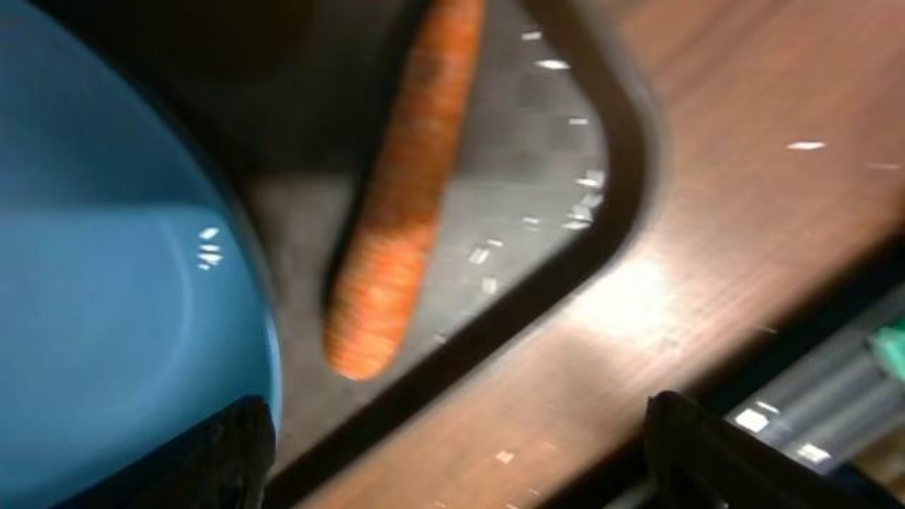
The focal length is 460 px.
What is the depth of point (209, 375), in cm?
16.7
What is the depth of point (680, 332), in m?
0.192
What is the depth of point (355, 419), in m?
0.187
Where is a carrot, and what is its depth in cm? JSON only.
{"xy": [396, 225], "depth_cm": 14.1}
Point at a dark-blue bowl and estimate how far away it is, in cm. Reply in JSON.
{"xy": [115, 283], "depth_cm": 15.4}
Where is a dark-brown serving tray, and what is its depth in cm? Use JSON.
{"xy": [621, 184], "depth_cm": 15.8}
